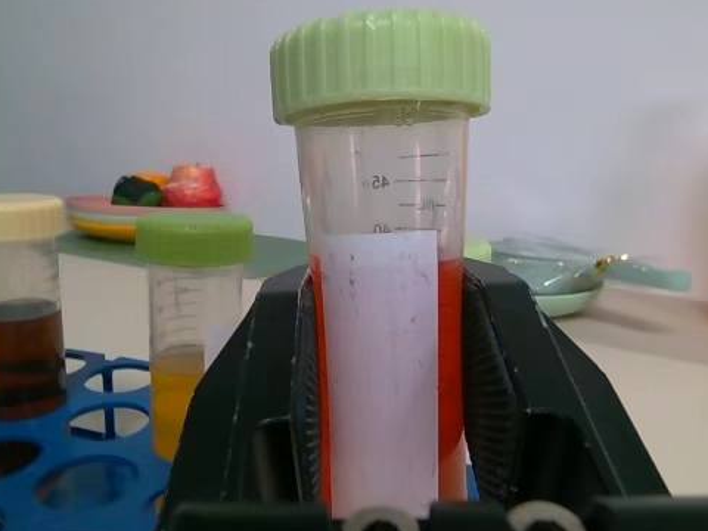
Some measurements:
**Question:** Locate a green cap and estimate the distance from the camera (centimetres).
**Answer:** column 381, row 67, 7.1 centimetres

